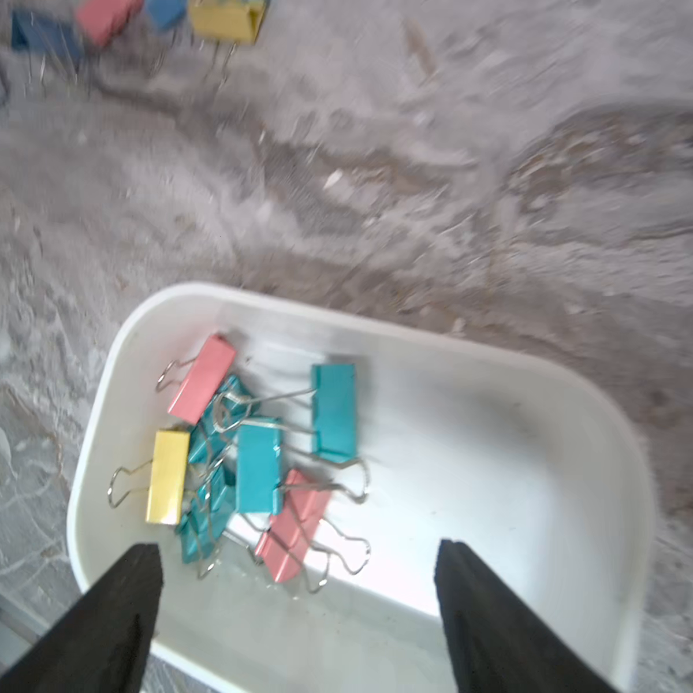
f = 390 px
If a wiper moved leftward across the whole photo, which would it pass later, the pink clip at pixel column 287, row 540 or the yellow clip at pixel column 171, row 441? Return JSON.
Answer: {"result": "the yellow clip"}
Which side of the pink clip at pixel column 287, row 540 would I tap, left or right as seen in the image, to move it farther from the yellow clip at pixel column 171, row 441? Return JSON.
Answer: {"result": "left"}
